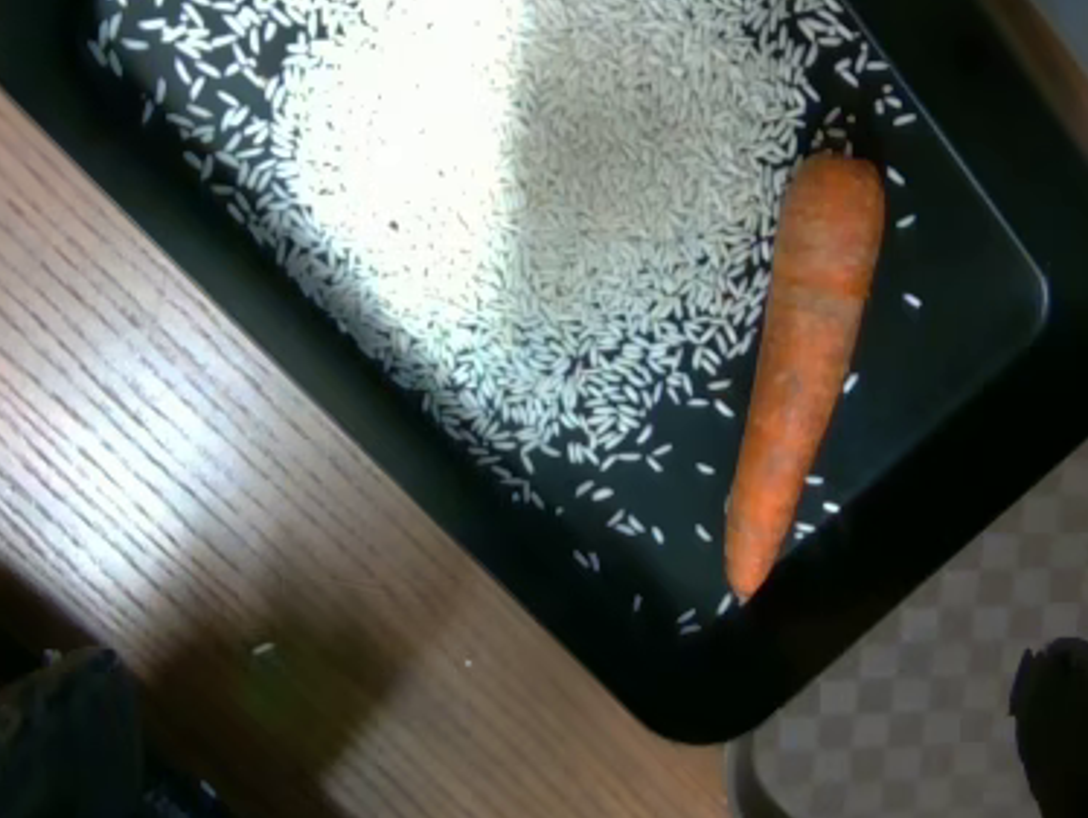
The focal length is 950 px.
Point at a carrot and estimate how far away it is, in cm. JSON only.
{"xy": [833, 222], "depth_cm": 24.9}
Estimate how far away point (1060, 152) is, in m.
0.249
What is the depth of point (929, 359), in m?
0.289
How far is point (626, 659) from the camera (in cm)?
28.3
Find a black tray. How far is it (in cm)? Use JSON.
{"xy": [1002, 371], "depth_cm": 29.2}
